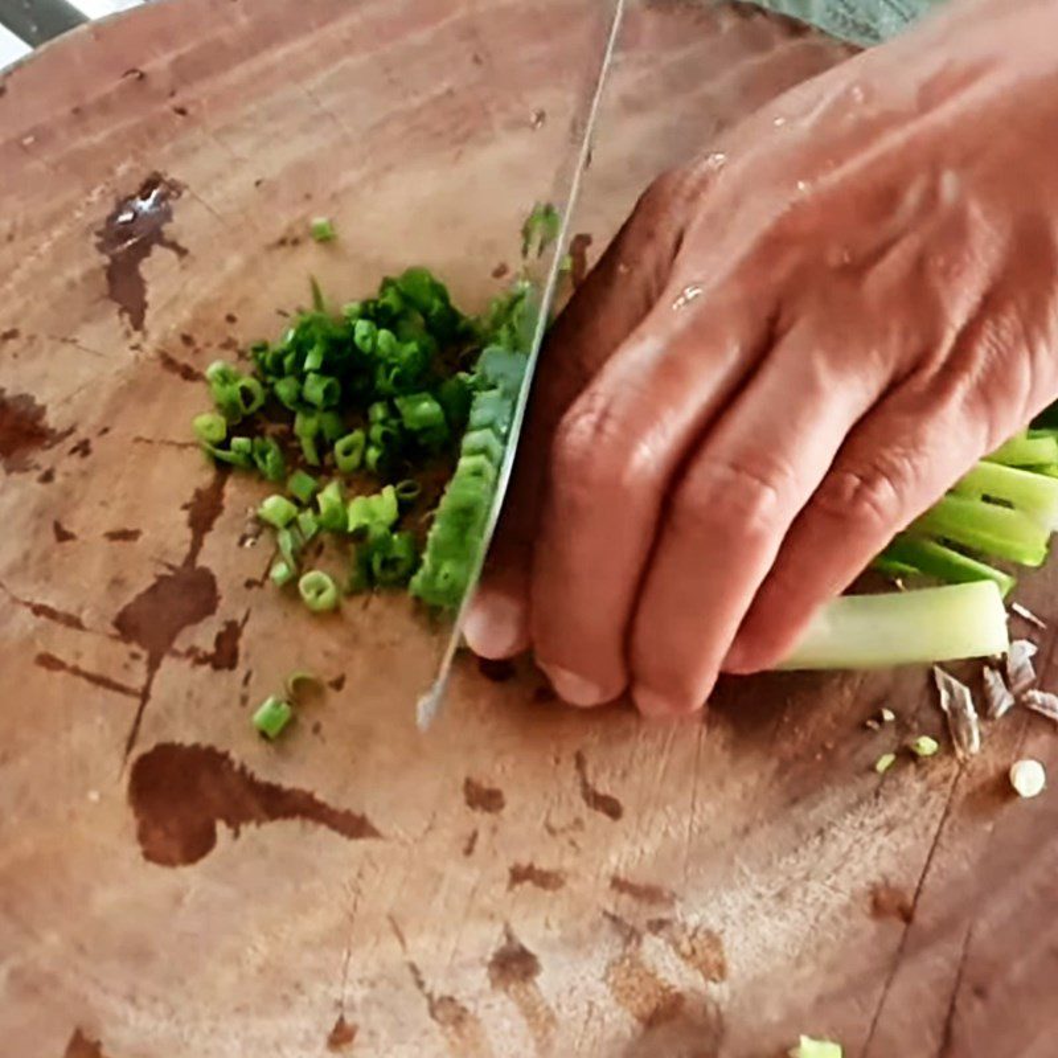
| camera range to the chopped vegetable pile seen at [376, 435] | 458 mm |
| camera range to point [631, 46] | 514 mm |
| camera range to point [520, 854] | 430 mm |
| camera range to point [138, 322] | 476 mm |
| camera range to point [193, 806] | 432 mm |
